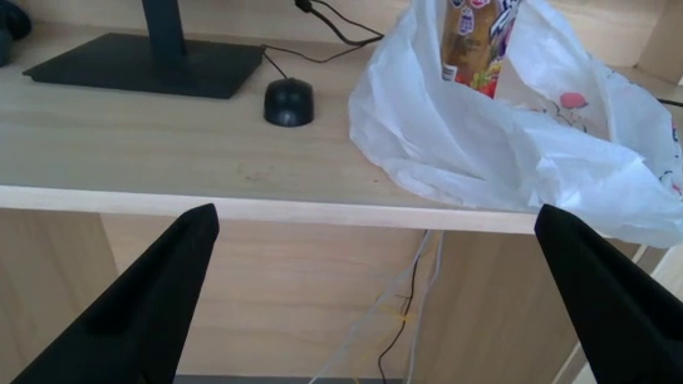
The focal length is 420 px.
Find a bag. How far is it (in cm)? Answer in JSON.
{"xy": [539, 144], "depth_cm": 22.3}
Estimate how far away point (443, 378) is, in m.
0.850
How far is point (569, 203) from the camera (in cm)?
24.1
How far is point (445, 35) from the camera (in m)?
0.377
